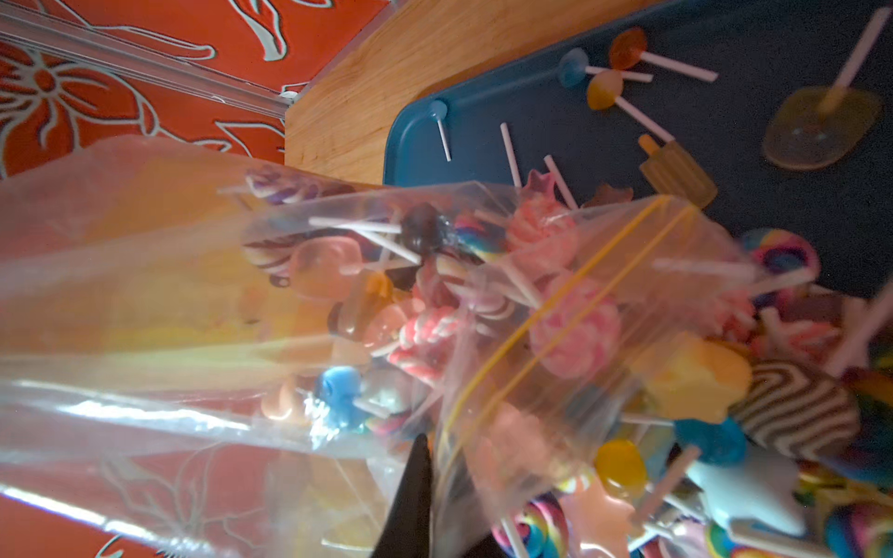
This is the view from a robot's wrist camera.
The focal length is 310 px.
I need to move sideways to line up with the blue tray at (773, 45), and the move is 4.5 in right.
